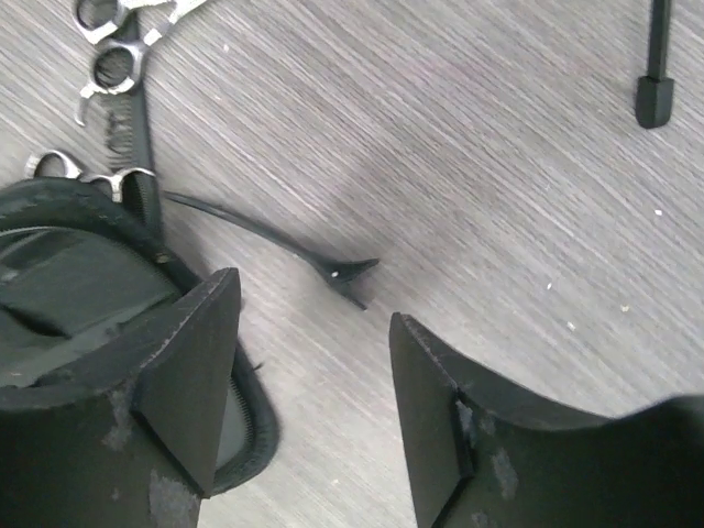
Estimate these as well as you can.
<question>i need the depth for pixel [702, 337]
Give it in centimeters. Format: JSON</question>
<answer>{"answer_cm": 23.0}</answer>
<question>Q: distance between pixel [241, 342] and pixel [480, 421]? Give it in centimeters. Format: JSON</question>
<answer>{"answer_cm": 19.0}</answer>
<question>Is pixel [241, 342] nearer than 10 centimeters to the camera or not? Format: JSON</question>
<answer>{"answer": false}</answer>
